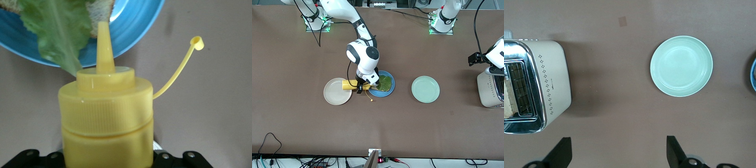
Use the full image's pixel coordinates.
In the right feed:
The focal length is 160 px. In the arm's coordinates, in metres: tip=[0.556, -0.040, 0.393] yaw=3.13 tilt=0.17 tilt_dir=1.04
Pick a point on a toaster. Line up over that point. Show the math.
Toaster: at (546, 85)
Going straight down, the gripper lands at: (637, 69)
Error right in the picture ~ -0.237 m
Error up in the picture ~ -0.015 m
Picture right, in the arm's axes = (cos(yaw), sin(yaw)) = (cos(3.13), sin(3.13)) = (-1.000, 0.012)
Picture up, in the arm's axes = (-sin(yaw), cos(yaw)) = (-0.012, -1.000)
Move = error right * picture right + error up * picture up = -0.237 * (-1.000, 0.012) + (-0.015) * (-0.012, -1.000) = (0.237, 0.012) m
Goal = tip + move = (0.556, -0.040) + (0.237, 0.012) = (0.793, -0.028) m
Distance to move = sqrt(0.237**2 + 0.012**2) = 0.237 m
Lined up to begin with (within 0.02 m)? 0.237 >= 0.02, so no
